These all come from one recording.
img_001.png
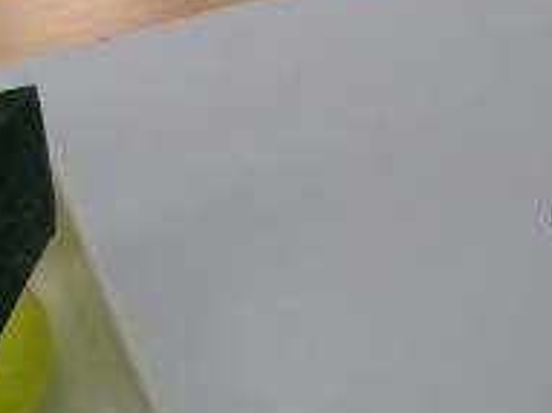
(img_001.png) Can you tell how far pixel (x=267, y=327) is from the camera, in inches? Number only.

10.2

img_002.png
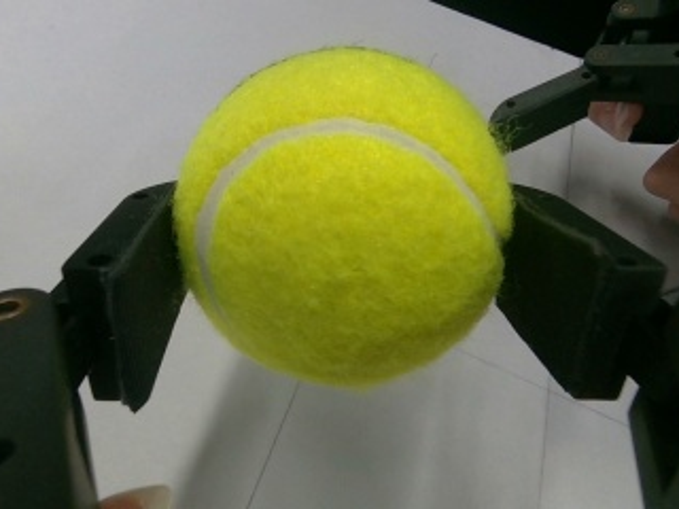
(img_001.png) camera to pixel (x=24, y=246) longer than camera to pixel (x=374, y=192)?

no

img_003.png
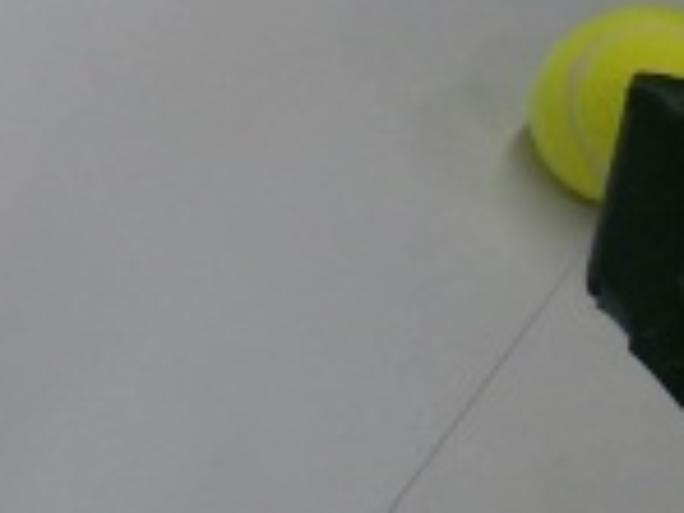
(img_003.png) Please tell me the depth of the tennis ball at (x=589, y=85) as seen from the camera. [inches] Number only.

13.1

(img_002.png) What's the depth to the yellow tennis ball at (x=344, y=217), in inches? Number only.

2.9

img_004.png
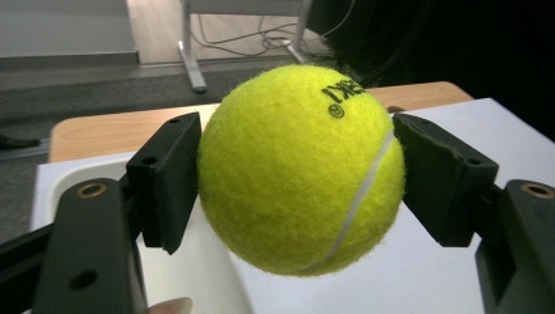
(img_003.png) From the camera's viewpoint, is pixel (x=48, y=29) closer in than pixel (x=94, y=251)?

no

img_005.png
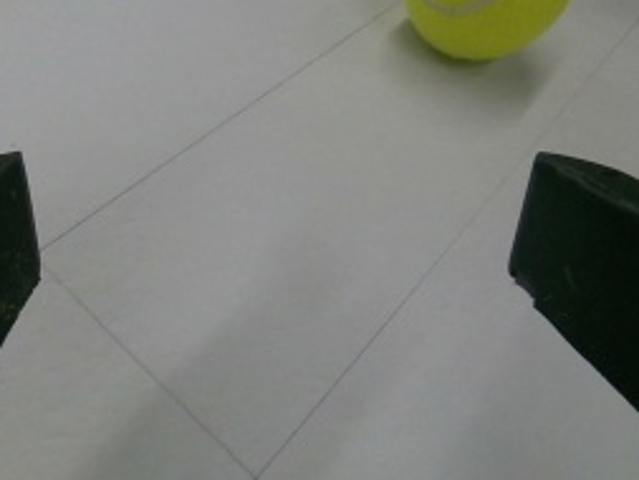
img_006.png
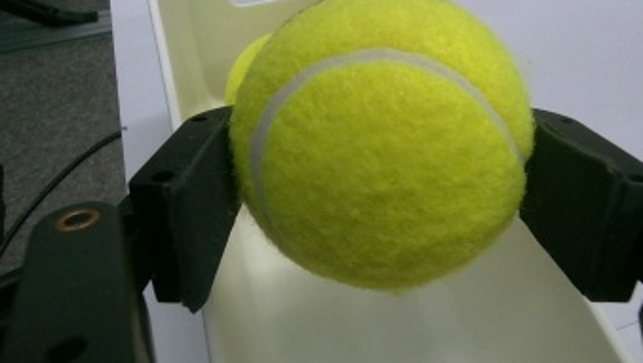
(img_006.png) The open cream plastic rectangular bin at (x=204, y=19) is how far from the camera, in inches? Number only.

7.9

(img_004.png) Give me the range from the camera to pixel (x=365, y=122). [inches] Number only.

3.3

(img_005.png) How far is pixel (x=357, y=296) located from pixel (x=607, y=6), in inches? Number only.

9.4

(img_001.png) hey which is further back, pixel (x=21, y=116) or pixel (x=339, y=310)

pixel (x=339, y=310)

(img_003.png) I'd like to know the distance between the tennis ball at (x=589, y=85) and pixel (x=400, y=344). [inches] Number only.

4.1

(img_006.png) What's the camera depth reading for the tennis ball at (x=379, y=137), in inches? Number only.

2.9

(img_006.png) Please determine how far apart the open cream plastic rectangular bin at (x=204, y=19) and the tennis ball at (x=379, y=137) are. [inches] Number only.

6.3

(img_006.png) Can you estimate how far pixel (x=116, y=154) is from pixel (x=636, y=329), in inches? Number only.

40.6

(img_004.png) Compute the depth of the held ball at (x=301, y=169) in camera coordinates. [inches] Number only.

3.0

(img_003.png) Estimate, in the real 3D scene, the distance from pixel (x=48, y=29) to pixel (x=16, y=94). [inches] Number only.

1.4

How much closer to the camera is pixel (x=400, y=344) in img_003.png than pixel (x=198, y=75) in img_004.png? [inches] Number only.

51.1

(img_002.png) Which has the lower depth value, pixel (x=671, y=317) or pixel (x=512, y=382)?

pixel (x=671, y=317)

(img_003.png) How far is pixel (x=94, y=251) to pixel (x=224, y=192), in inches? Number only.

2.0

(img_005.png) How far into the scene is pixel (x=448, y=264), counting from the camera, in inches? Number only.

7.2

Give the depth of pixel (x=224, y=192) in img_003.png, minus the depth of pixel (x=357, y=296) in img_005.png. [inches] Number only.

5.7

